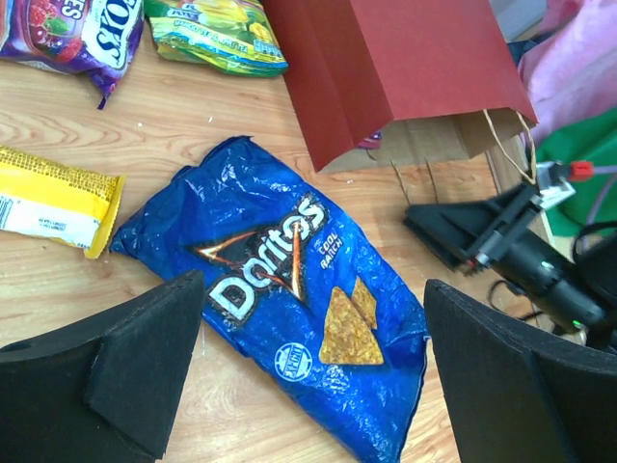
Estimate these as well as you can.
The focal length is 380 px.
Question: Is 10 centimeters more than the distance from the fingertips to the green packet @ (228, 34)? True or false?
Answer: false

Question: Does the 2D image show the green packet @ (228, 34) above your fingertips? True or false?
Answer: true

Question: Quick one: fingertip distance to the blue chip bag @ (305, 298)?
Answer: about 7 inches

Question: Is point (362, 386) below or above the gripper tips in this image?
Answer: below

